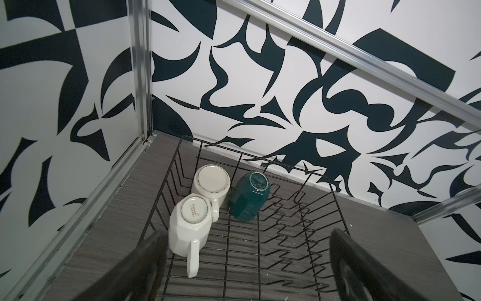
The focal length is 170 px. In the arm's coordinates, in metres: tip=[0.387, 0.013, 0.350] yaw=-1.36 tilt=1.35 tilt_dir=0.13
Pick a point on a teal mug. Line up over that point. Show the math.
Teal mug: pixel (250, 195)
Where the gripper would land: below the picture
Gap right in the picture ≈ 0.086 m
Gap up in the picture ≈ 0.173 m
Picture right, in the arm's axes = (cos(yaw), sin(yaw)) = (cos(-1.36), sin(-1.36)) = (0.209, -0.978)
Picture up, in the arm's axes = (-sin(yaw), cos(yaw)) = (0.978, 0.209)
Move = gap right × picture right + gap up × picture up = 0.086 × (0.209, -0.978) + 0.173 × (0.978, 0.209) = (0.187, -0.048) m
Goal = tip + move = (0.387, 0.013) + (0.187, -0.048) = (0.574, -0.035) m
Distance to move = √(0.187² + (-0.048)²) = 0.193 m
Lined up before moving (within 0.02 m)? 0.193 ≥ 0.02, so no
